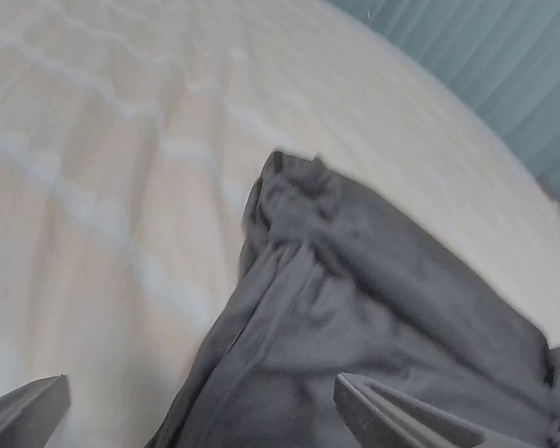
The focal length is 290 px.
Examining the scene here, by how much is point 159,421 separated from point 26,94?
20.7 centimetres

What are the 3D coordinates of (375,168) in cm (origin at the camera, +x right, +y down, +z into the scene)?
(9.4, -5.4, 28.7)

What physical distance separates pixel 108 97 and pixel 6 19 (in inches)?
6.70

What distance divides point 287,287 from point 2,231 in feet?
0.448

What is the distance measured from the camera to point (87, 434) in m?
0.071

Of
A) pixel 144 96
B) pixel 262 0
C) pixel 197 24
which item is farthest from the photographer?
pixel 262 0

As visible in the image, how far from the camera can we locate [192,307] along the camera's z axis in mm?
122

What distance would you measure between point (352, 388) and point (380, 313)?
0.313 feet

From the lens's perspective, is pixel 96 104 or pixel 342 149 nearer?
pixel 96 104

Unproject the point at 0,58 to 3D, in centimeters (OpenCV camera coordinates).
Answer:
(-20.0, -13.4, 13.8)

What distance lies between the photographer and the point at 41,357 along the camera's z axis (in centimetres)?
7.6

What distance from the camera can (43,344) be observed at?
79 millimetres

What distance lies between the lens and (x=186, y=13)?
32.6cm

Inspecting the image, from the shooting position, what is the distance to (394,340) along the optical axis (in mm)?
168

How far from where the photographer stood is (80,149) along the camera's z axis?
0.134m

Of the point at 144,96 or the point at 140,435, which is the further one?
the point at 144,96

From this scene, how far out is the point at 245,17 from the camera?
410 millimetres

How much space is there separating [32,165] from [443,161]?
494 millimetres

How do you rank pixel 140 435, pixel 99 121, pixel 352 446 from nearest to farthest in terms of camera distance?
1. pixel 140 435
2. pixel 352 446
3. pixel 99 121

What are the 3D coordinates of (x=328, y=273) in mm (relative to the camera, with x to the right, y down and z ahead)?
(28, 28, 171)

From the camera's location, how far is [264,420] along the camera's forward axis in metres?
0.102

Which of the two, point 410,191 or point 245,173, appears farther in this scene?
point 410,191

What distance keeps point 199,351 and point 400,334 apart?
0.127 meters
